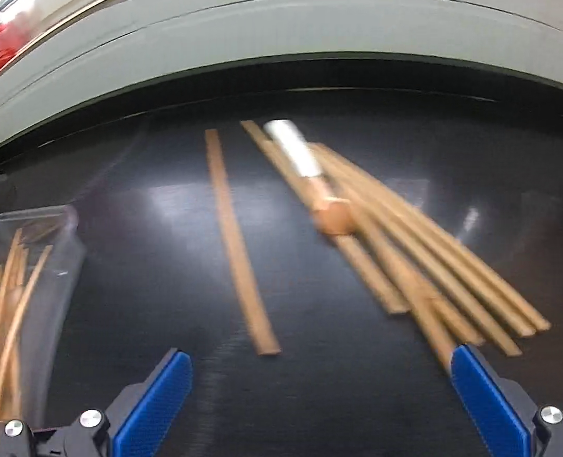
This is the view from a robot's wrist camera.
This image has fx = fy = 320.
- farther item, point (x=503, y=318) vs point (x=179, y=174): point (x=179, y=174)
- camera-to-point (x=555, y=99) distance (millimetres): 255
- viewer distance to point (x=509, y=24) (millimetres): 222
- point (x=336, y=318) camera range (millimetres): 190
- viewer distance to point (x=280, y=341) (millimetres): 188
